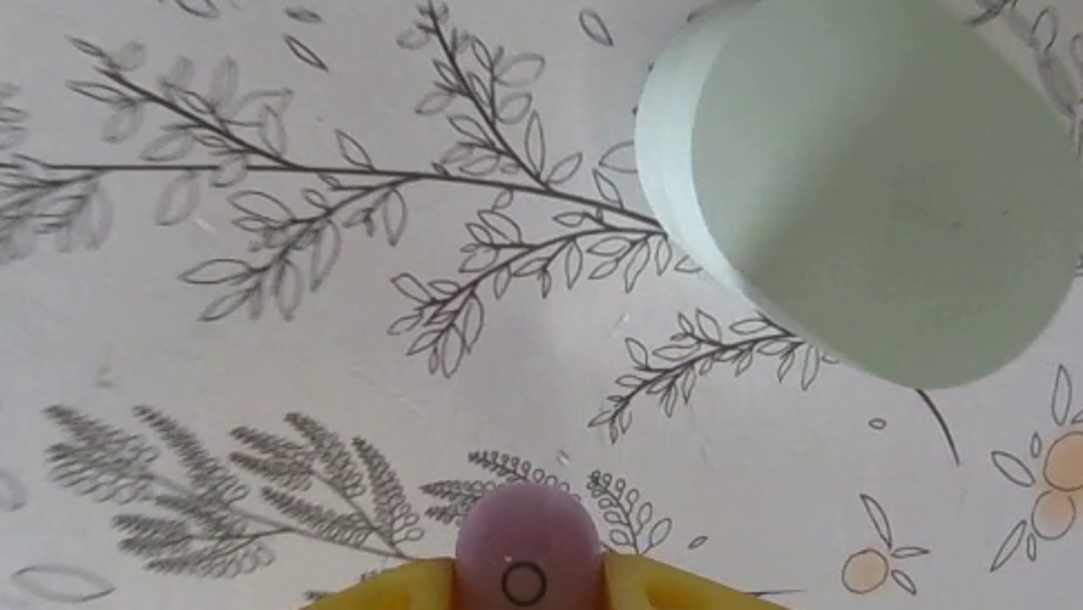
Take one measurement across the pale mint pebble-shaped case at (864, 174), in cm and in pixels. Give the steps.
Actual size ≈ 4.1 cm
Endpoints: (762, 311), (974, 29)
Size in the image = √((974 − 762)² + (311 − 29)²) = 353 px
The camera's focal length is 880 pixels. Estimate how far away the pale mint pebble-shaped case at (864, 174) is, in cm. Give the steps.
Distance from the camera = focal length × actual size / size in the image = 880 × 4.1 / 353 = 10.2 cm
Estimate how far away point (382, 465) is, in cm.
12.0
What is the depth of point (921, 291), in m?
0.104
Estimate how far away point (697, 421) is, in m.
0.130
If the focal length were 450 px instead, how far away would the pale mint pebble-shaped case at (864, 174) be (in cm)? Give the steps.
Distance from the camera = focal length × actual size / size in the image = 450 × 4.1 / 353 = 5.2 cm
